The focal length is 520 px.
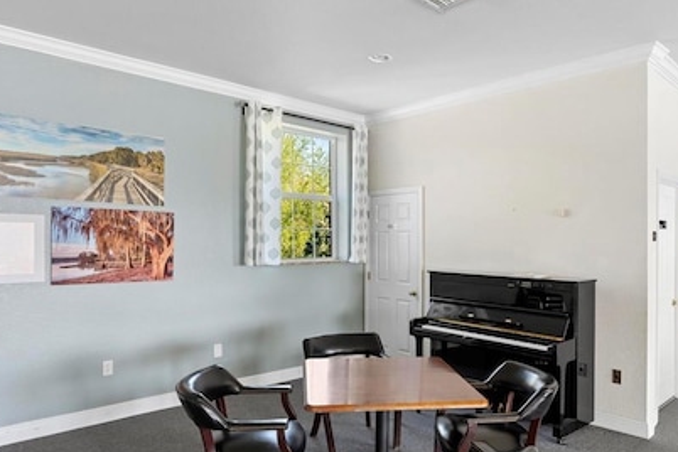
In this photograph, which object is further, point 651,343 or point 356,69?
point 356,69

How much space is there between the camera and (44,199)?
3.99 m

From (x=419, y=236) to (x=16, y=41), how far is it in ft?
12.3

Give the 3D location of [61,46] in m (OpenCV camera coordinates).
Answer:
(-2.01, -1.30, 4.08)

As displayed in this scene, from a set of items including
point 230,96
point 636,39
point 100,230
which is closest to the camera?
point 636,39

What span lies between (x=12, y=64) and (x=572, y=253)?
4.42 metres

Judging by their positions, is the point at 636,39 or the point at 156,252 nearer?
the point at 636,39

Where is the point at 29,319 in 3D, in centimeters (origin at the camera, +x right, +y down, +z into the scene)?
(-223, 69, 390)

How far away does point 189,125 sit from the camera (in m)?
4.78

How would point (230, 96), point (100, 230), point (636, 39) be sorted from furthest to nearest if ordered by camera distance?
point (230, 96) → point (100, 230) → point (636, 39)

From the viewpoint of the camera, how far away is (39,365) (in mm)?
3922

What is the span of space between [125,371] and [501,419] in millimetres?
3235

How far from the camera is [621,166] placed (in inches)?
151

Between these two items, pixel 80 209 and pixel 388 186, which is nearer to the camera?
pixel 80 209

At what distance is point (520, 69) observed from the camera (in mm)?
4323

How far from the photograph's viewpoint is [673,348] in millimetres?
4526

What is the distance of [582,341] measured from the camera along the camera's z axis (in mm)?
3766

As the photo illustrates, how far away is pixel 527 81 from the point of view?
4.46m

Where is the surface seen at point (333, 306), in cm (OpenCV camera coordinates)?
(-5, 91, 576)

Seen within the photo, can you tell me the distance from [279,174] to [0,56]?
7.46 ft

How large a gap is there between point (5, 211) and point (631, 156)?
455 centimetres

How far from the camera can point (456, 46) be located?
12.7 ft

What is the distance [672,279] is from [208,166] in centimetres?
435
